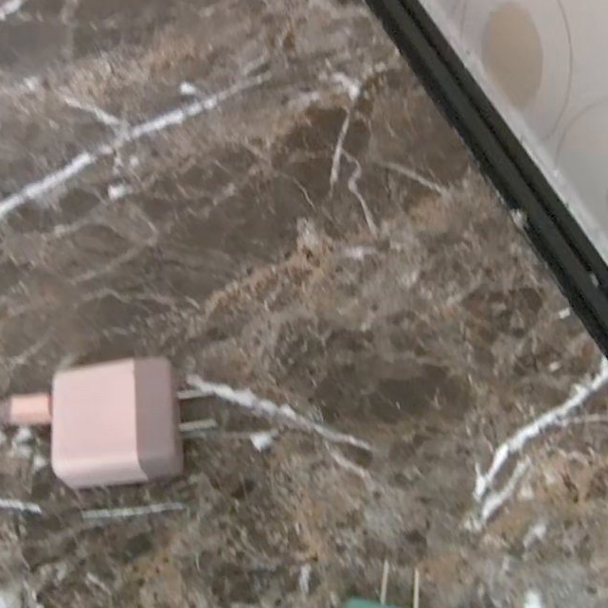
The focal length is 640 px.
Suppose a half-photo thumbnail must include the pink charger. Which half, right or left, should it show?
left
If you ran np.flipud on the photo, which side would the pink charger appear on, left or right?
left
